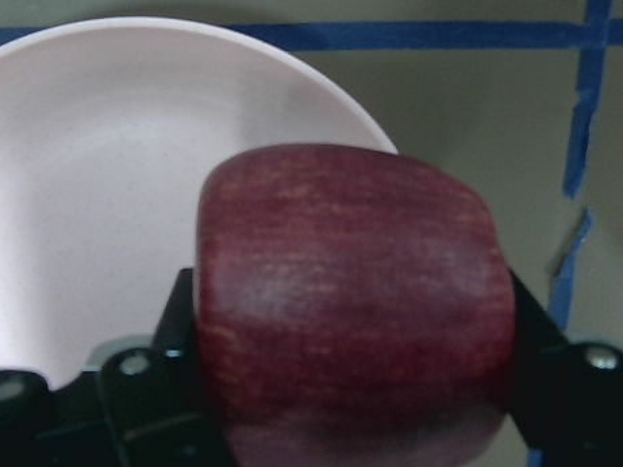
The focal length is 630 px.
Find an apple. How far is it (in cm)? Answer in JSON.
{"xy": [356, 311], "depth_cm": 11.8}
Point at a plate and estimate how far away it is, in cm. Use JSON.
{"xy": [27, 203], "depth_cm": 22.2}
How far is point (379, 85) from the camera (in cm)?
22.9
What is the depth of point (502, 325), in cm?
12.4
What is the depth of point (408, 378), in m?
0.117
